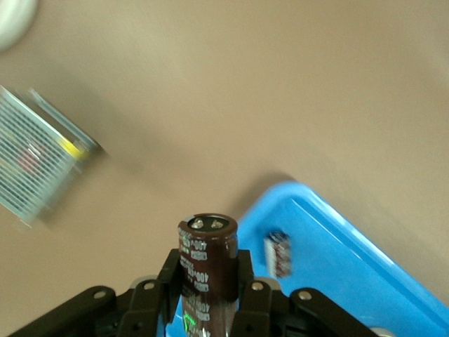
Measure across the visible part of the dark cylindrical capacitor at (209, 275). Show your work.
True size ~ 2.6 cm
Endpoints: (184, 276), (237, 274)
Size in the image = sqrt((237 - 184)**2 + (276 - 274)**2) = 53 px
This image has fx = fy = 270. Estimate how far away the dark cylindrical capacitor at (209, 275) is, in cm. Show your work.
Depth = focal length * true size / size in the image = 270 * 2.6 / 53 = 13.2 cm
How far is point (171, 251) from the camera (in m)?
0.16
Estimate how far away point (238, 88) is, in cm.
31.5
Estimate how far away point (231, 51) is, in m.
0.31
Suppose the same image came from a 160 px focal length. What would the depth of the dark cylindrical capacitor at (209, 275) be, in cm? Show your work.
Depth = focal length * true size / size in the image = 160 * 2.6 / 53 = 7.8 cm
